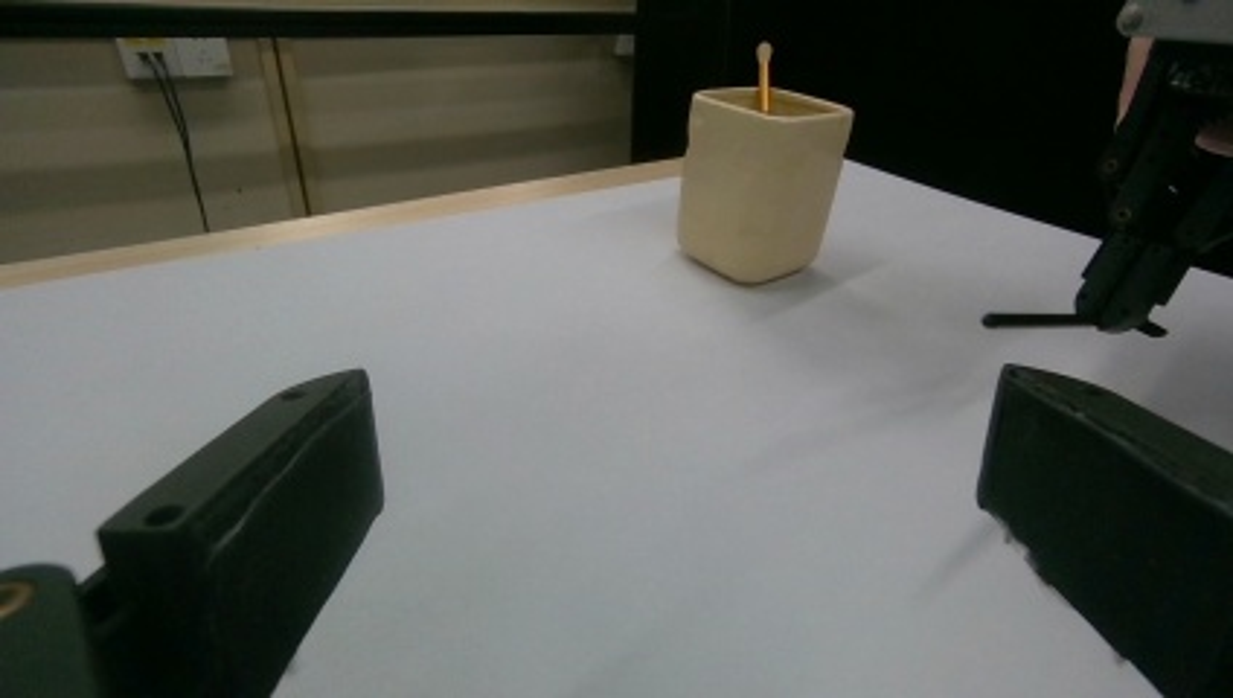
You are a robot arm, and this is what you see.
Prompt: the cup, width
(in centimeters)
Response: Around 10.0 centimeters across.

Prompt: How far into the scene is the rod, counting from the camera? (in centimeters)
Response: About 40.8 centimeters.

